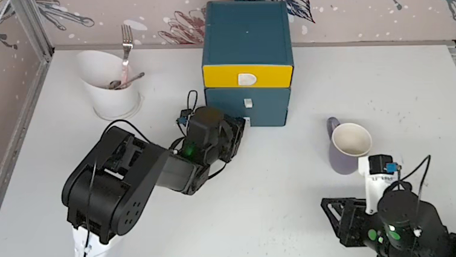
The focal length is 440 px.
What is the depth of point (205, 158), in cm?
82.8
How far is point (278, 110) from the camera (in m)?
1.013
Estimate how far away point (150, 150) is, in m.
0.595
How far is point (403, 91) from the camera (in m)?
1.131
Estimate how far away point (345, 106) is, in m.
1.097
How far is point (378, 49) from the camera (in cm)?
125.0
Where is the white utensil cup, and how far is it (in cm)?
(121, 100), 102.6 cm
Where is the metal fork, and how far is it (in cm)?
(128, 36), 104.6 cm
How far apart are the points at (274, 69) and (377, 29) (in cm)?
48.3
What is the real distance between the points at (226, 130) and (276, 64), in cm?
17.5
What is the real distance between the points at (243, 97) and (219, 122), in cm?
15.2
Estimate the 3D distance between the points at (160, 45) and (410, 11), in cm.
70.8
